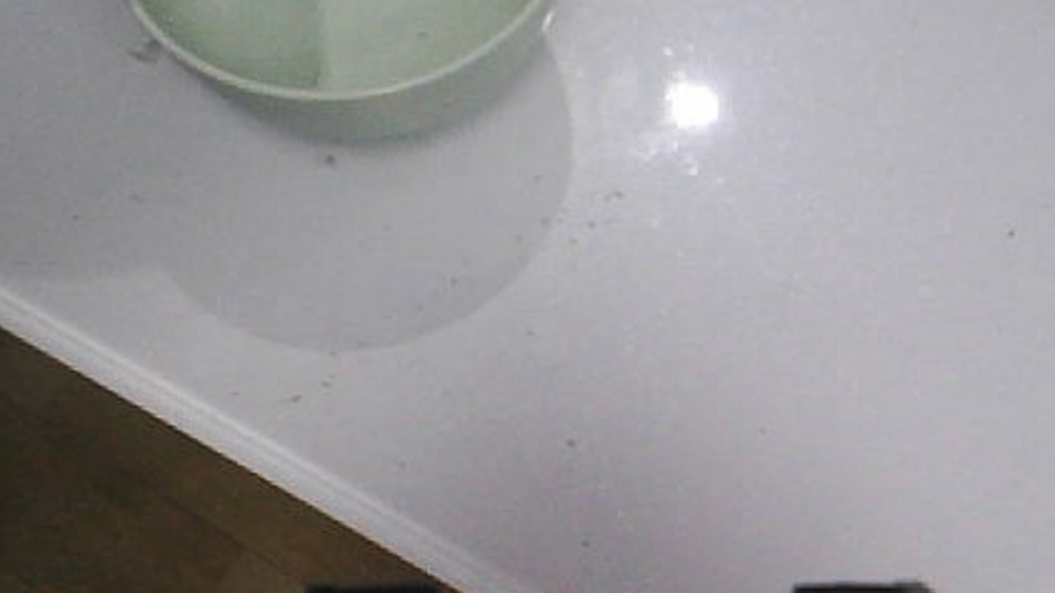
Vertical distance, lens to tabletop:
0.332 m.
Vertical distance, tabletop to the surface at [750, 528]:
0.000 m.
